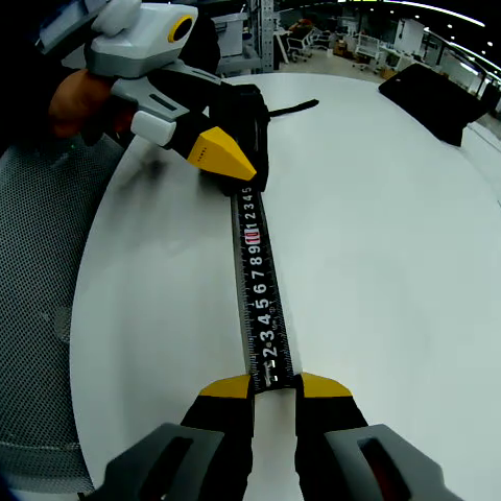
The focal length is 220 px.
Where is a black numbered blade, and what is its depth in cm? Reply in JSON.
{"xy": [260, 308], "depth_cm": 11.7}
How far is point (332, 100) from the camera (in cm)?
27.2
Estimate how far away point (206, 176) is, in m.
0.196
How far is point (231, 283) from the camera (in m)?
0.149
